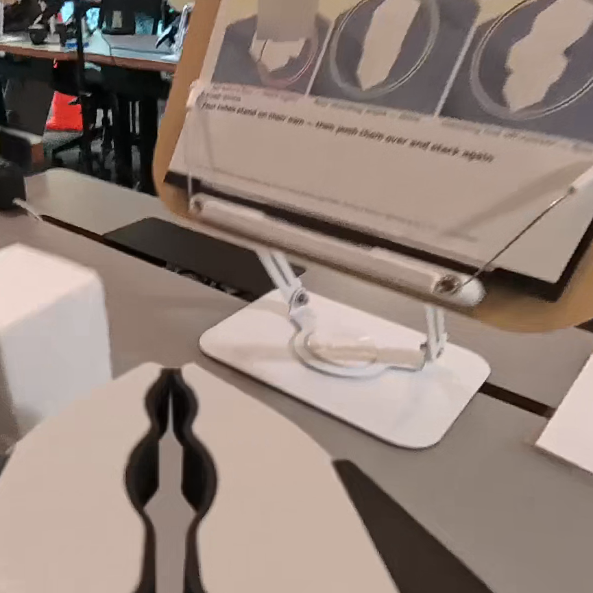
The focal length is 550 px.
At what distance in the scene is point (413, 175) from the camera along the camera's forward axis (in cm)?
37.4

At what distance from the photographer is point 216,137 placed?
0.437 m

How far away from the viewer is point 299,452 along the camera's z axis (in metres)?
0.098

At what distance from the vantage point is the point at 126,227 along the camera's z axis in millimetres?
744

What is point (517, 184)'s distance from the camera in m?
0.350

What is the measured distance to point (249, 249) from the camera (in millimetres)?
726

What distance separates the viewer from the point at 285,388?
1.532 feet

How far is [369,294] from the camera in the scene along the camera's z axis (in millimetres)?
651

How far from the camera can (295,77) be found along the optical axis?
1.361ft
